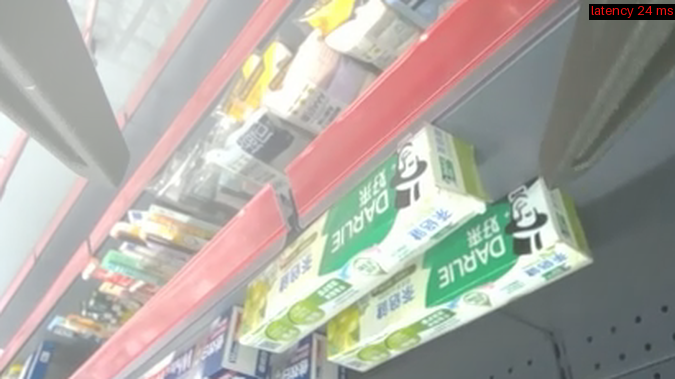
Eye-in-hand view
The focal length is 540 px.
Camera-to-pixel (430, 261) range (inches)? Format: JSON {"estimate_in": 15.2}
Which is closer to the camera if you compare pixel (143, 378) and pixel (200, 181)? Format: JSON {"estimate": "pixel (143, 378)"}
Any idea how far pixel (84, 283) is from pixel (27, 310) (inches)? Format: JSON {"estimate_in": 39.2}
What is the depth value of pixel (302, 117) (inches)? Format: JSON {"estimate_in": 29.7}
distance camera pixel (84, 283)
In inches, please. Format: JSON {"estimate_in": 49.3}
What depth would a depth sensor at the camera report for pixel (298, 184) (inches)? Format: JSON {"estimate_in": 15.1}
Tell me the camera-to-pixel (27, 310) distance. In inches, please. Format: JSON {"estimate_in": 80.6}
